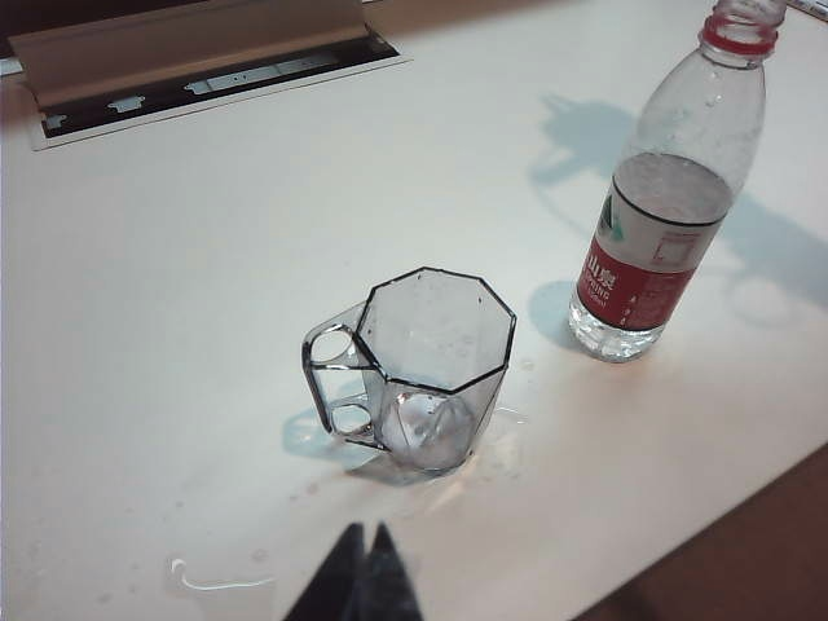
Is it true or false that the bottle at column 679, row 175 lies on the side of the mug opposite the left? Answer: True
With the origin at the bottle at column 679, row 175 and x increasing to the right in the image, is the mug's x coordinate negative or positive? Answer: Negative
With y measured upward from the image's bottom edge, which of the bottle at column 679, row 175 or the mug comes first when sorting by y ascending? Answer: The mug
